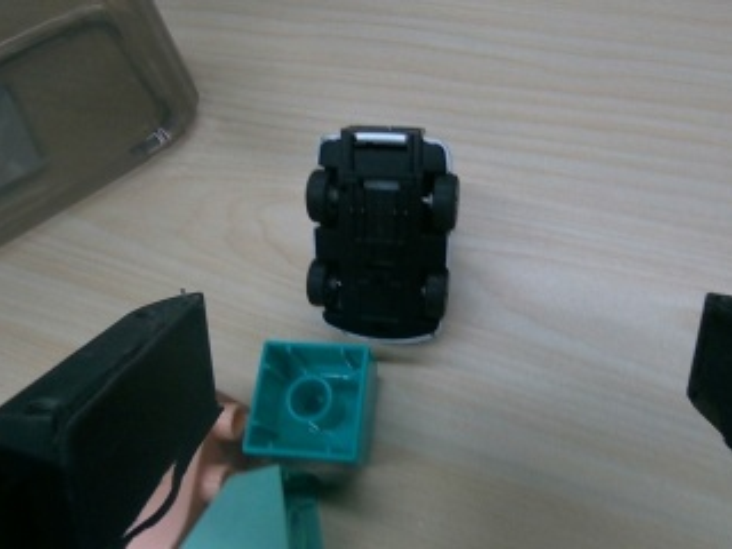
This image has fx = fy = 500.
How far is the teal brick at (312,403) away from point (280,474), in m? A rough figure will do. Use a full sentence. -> The distance separating the teal brick at (312,403) and point (280,474) is roughly 0.03 m.
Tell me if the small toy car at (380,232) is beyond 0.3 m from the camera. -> Nope.
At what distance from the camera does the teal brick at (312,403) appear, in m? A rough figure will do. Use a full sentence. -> Relative to the camera, the teal brick at (312,403) sits at a depth of 0.15 m.
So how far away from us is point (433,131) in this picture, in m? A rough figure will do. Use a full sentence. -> In camera coordinates, point (433,131) has a depth of 0.20 m.
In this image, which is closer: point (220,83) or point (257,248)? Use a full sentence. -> Of point (220,83) and point (257,248), nearest the camera position is point (257,248).
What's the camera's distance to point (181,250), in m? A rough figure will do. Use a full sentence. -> Point (181,250) is at a depth of 0.20 m.
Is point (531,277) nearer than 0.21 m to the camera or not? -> Yep.
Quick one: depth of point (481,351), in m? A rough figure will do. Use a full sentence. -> Relative to the camera, point (481,351) sits at a depth of 0.16 m.
